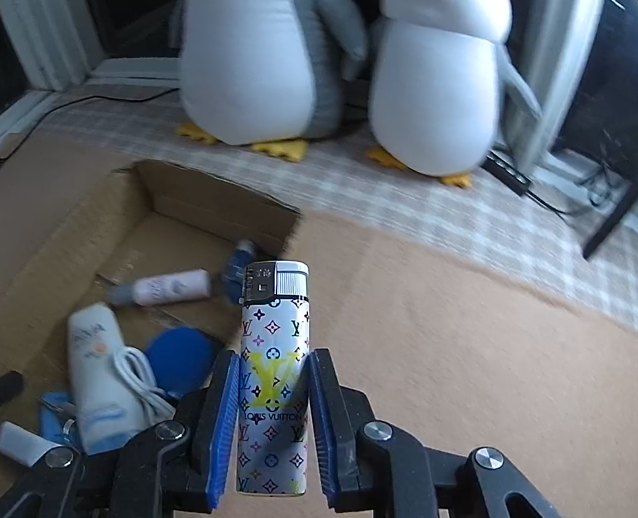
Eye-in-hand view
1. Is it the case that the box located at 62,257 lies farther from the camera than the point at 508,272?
no
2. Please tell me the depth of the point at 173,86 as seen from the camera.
18.1 in from the camera.
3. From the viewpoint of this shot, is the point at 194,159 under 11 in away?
no
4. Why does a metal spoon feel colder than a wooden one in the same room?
Metal conducts heat away from your hand faster than wood does.
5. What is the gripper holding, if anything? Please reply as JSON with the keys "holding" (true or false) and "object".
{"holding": true, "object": "patterned lighter"}
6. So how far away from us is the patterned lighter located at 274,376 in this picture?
I'd say 4.3 in.
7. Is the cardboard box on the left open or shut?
Open
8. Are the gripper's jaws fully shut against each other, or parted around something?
Parted around an object
